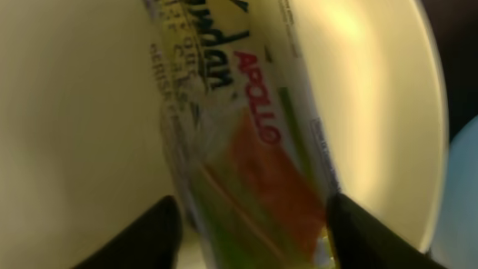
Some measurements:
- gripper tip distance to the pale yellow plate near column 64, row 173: 60 millimetres.
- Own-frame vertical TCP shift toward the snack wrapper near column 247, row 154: Up.
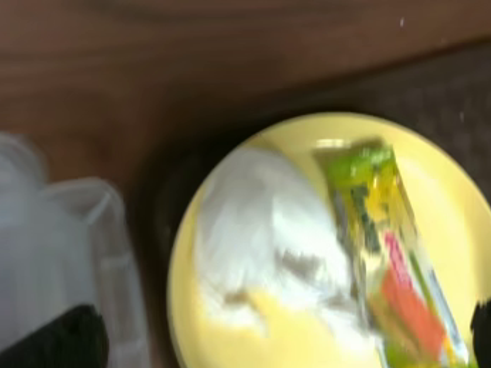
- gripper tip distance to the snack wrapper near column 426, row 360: 176 millimetres.
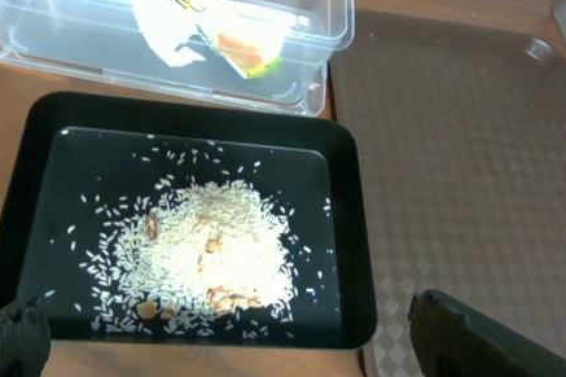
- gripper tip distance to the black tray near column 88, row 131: 305 millimetres.
